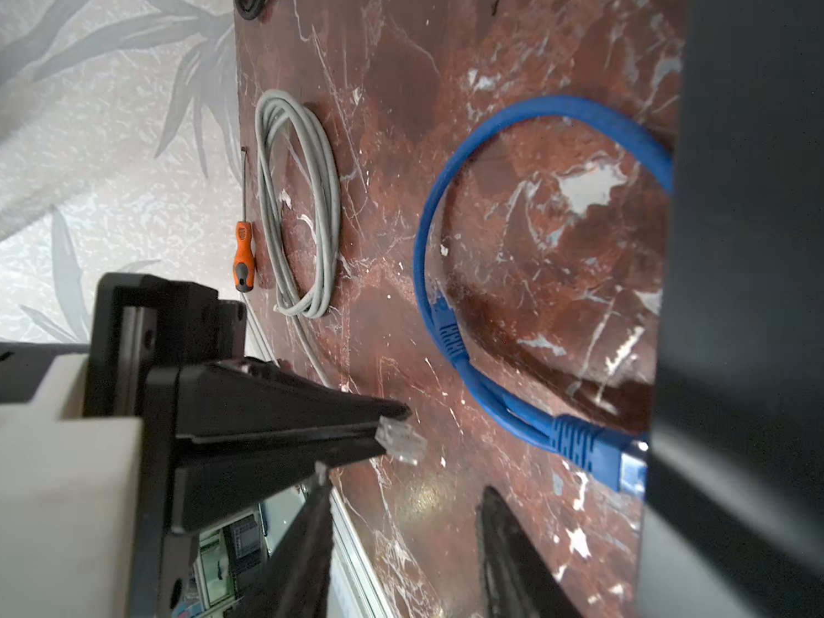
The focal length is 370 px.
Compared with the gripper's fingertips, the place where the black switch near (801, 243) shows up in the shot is higher.
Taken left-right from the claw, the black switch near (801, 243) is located 7 centimetres right.
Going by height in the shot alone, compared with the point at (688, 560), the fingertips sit higher.
